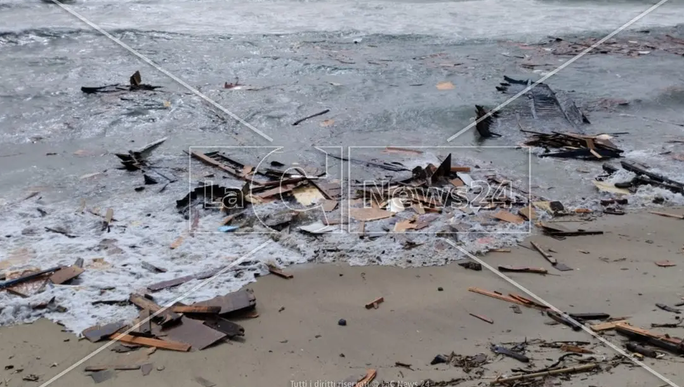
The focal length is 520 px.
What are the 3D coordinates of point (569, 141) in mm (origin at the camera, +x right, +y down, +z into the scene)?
(4177, -950, 9393)

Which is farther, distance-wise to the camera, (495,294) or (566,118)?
(566,118)

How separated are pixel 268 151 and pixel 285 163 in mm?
766

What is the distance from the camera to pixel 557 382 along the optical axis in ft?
12.0

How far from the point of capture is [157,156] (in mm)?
9000

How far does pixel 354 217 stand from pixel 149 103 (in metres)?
6.91

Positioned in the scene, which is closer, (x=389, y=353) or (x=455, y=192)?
(x=389, y=353)

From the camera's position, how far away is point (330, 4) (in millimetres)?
27768

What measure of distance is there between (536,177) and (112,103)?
8921 mm

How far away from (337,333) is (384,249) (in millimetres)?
1657

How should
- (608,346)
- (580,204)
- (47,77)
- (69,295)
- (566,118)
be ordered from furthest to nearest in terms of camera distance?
(47,77), (566,118), (580,204), (69,295), (608,346)

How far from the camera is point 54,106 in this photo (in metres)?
11.3

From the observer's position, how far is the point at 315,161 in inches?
349

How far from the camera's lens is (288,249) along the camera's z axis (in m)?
6.14

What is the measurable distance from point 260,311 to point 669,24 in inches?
992

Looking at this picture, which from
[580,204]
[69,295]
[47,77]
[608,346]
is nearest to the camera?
[608,346]

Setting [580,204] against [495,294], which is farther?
[580,204]

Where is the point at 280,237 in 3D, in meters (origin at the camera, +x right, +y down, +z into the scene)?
(-0.75, 0.54, 6.40)

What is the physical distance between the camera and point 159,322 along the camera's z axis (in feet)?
15.5

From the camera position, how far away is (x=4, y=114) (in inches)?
426

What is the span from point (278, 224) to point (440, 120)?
5789 millimetres

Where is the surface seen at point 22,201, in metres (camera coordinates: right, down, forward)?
(-4.37, 0.11, 7.27)

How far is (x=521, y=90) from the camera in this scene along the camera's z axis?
12184 mm
